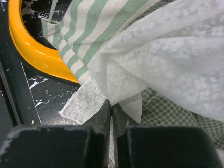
[INFO] nearer the camera, the point at (193, 94) or the yellow holder @ (31, 49): The point at (193, 94)
[INFO] true distance the point at (33, 142) to the yellow holder @ (31, 49): 8.6 inches
[INFO] sensor-to-point at (203, 45) distance: 3.0 inches
[INFO] camera-to-point at (33, 142) distance: 1.3 inches
[INFO] true distance the point at (119, 83) to the point at (188, 81): 2.0 inches
[INFO] range the point at (193, 94) to the point at (123, 89): 2.1 inches
